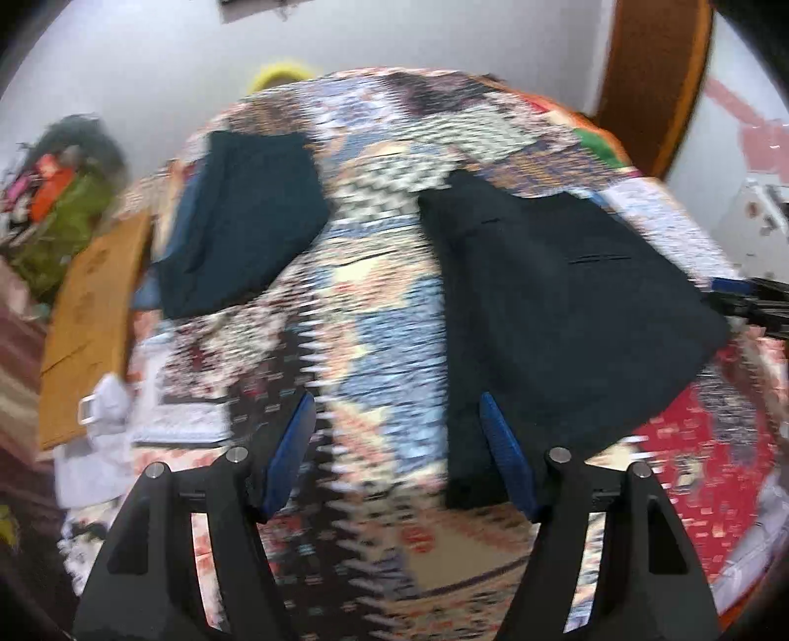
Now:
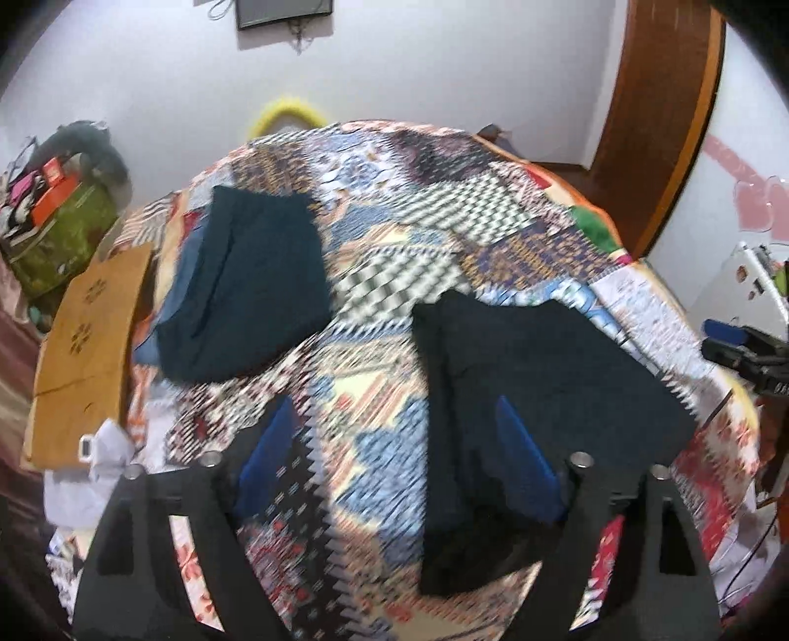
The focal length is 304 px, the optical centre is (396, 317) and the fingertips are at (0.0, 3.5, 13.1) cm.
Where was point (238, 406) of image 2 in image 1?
[237, 330]
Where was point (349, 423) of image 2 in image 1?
[352, 306]
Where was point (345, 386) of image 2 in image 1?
[346, 273]
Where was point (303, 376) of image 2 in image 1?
[304, 281]
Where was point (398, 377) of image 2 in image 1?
[405, 261]
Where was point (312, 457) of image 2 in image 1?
[309, 345]
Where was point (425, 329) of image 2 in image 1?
[432, 215]
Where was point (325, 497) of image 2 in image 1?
[322, 386]
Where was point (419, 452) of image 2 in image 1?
[435, 329]
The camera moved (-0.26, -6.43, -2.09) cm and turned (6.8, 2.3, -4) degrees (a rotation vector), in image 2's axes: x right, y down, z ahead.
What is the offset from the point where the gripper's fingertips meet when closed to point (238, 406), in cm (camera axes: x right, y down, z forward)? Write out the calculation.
In image 1: (237, 330)
Lens distortion: too large to triangulate
Depth by eye ≈ 29.1 cm
Right of the camera ≈ -17.5 cm
Down from the camera ≈ 9.8 cm
From the fingertips = (right, down, depth) - fingertips = (-17.5, 9.8, 29.1) - (0.0, 3.5, 13.1) = (-17.5, 6.3, 16.0) cm
Between the fingers? no
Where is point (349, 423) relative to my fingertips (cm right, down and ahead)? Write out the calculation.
In image 1: (352, 306)
Lens distortion: too large to triangulate
Depth by eye ≈ 21.2 cm
Right of the camera ≈ -3.5 cm
Down from the camera ≈ 7.9 cm
From the fingertips = (right, down, depth) - fingertips = (-3.5, 7.9, 21.2) - (0.0, 3.5, 13.1) = (-3.5, 4.4, 8.1) cm
Between the fingers? no
